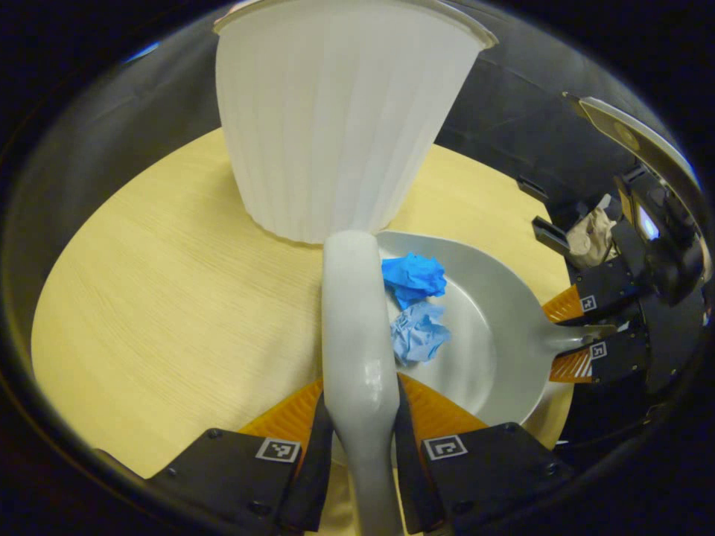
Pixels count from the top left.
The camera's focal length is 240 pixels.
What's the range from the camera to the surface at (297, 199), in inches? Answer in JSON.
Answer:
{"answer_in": 7}
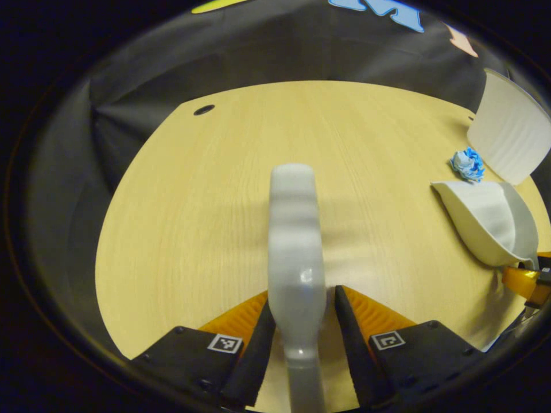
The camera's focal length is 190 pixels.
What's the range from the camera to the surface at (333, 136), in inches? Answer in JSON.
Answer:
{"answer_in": 10}
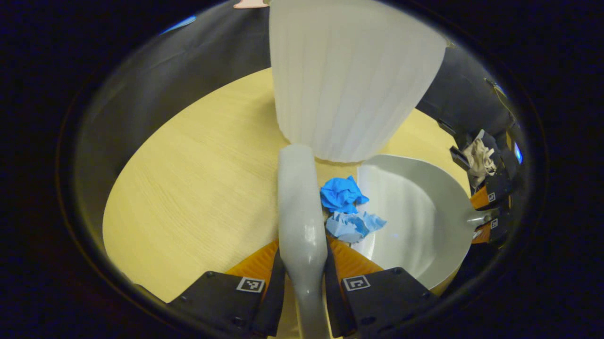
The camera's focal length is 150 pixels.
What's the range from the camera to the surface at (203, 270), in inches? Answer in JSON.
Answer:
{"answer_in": 4}
